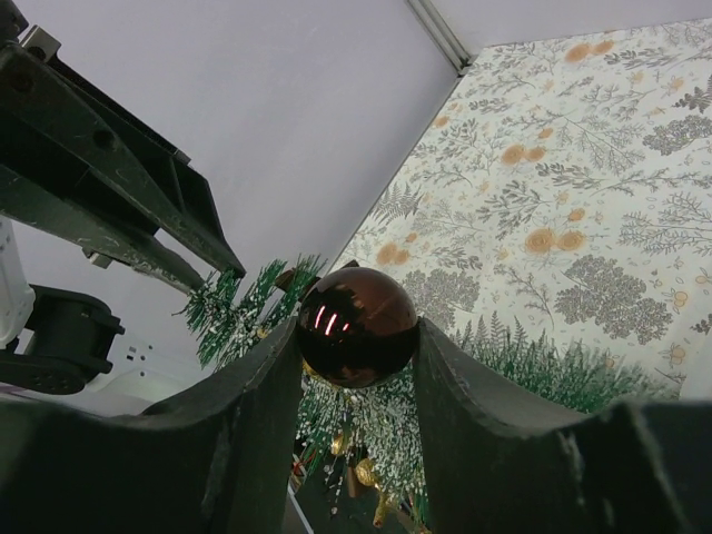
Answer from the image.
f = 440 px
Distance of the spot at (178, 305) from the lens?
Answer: 82.4 cm
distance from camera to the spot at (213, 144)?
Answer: 76.8 cm
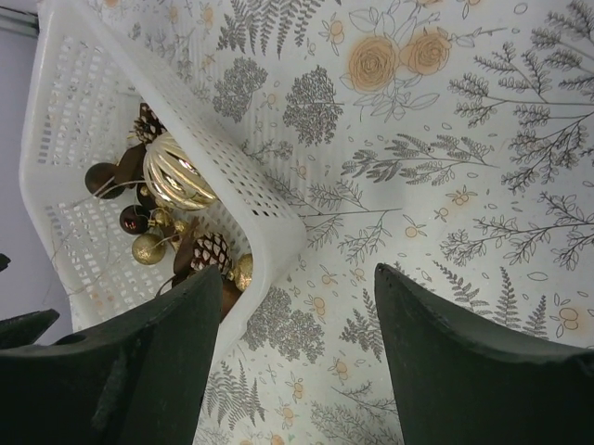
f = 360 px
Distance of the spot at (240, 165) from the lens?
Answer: 29.3 cm
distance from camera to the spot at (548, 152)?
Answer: 21.1 cm
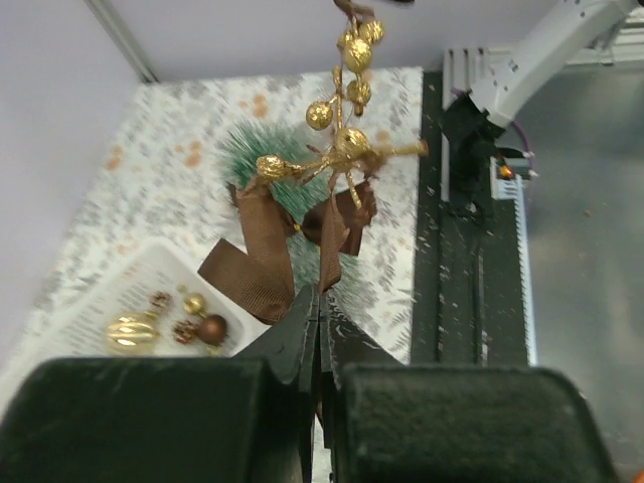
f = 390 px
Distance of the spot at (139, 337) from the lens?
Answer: 60.0 cm
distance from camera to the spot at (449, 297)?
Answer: 60.1 cm
